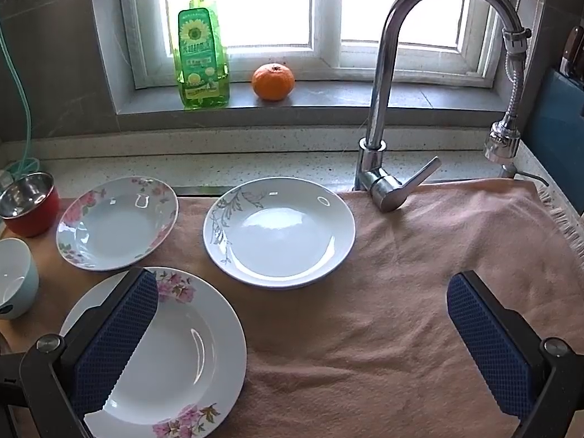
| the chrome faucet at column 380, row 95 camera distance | 41.3 centimeters |
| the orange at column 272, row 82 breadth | 7.7 centimeters |
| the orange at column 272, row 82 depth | 57.7 centimeters |
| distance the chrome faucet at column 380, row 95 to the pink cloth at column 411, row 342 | 28.9 centimeters |
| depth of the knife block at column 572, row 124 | 47.4 centimeters |
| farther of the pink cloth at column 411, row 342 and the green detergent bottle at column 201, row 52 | the green detergent bottle |
